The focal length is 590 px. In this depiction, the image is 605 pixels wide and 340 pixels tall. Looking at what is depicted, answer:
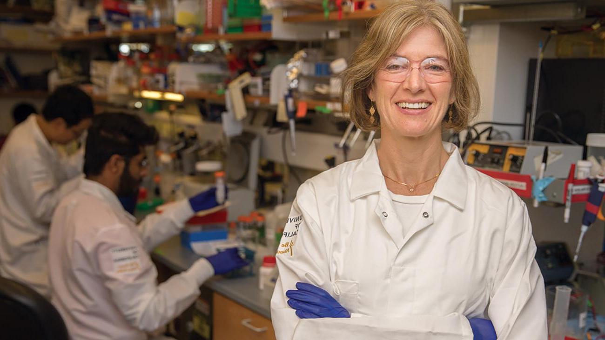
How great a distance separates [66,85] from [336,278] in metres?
2.63

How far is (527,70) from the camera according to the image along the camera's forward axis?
223 centimetres

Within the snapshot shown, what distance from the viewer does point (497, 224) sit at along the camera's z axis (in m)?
1.35

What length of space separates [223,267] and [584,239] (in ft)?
4.58

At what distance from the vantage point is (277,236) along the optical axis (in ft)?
8.44

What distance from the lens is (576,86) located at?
208 cm

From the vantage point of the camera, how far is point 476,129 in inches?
86.7

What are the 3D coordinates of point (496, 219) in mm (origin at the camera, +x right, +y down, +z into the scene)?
(442, 113, 1353)

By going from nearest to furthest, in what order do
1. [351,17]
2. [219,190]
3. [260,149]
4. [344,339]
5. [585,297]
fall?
[344,339] < [585,297] < [351,17] < [219,190] < [260,149]

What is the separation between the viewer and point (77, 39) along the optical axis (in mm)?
5016

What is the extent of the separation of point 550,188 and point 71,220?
1667 mm

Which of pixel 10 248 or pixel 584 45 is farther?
pixel 10 248

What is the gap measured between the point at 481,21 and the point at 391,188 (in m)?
1.00

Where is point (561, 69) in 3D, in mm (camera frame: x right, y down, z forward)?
(930, -362, 2129)

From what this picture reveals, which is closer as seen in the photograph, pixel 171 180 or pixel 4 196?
pixel 4 196

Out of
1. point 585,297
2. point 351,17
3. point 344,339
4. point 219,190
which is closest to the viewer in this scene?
point 344,339

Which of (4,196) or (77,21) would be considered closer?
(4,196)

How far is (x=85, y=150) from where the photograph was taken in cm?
237

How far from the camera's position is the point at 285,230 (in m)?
1.50

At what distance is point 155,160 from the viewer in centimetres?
433

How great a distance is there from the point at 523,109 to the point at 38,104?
5.56m

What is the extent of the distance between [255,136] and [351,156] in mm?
999

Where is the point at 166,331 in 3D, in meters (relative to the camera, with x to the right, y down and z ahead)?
(-0.76, 0.90, 3.30)
